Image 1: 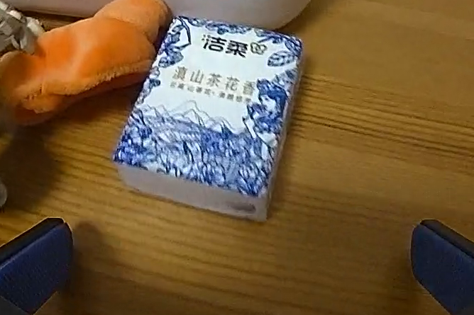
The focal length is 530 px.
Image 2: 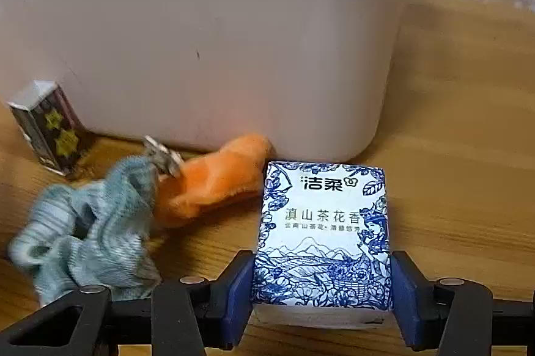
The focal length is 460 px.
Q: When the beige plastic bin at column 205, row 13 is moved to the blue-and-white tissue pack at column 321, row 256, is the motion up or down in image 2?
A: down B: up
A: A
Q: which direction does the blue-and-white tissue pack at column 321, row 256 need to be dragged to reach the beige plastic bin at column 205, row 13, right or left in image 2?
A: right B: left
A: B
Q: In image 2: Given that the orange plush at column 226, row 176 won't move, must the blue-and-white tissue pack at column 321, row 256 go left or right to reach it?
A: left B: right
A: A
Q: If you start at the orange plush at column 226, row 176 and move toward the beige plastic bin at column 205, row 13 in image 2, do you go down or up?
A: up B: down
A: A
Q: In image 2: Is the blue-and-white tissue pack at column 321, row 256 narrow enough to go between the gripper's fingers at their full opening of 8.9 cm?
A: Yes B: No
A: A
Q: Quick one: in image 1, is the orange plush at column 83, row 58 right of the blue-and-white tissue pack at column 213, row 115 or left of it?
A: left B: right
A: A
